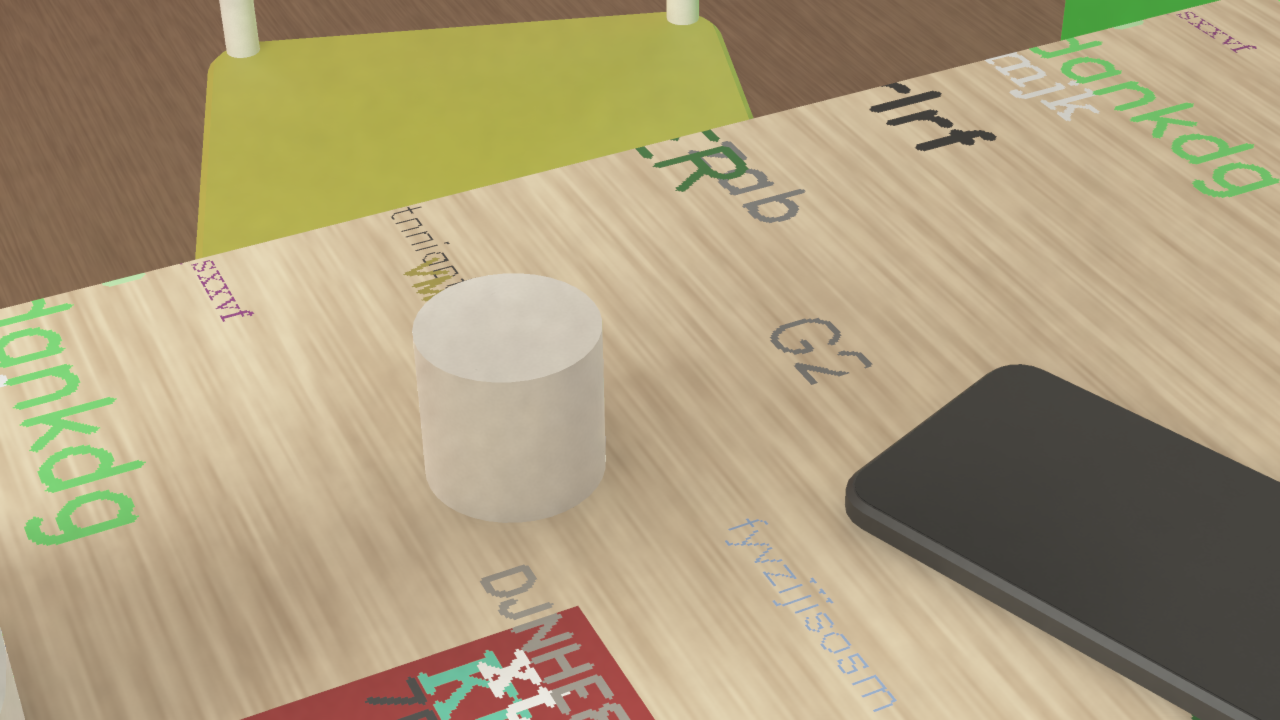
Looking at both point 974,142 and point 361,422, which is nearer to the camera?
point 361,422

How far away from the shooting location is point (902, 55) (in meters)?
2.681

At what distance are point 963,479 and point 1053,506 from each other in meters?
0.022

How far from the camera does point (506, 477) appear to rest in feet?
1.543

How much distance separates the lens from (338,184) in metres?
1.534

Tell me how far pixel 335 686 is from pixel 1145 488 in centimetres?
19.3

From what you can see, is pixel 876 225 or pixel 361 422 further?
pixel 876 225

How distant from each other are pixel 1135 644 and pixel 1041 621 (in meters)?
0.022

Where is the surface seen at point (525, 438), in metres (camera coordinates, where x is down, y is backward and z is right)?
(0.018, -0.464, -0.026)

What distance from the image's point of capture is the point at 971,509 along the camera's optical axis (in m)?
0.468

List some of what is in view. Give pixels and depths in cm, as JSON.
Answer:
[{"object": "cylinder", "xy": [511, 396], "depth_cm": 45.6}]

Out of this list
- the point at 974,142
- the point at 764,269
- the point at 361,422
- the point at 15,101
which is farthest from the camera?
the point at 15,101

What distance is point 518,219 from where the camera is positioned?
0.589 meters

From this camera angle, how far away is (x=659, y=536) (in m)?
0.474

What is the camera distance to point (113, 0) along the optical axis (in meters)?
2.840

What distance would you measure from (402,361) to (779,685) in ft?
0.499

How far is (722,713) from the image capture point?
428mm

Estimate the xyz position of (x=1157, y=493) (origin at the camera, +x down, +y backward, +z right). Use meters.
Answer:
(0.031, -0.472, 0.122)
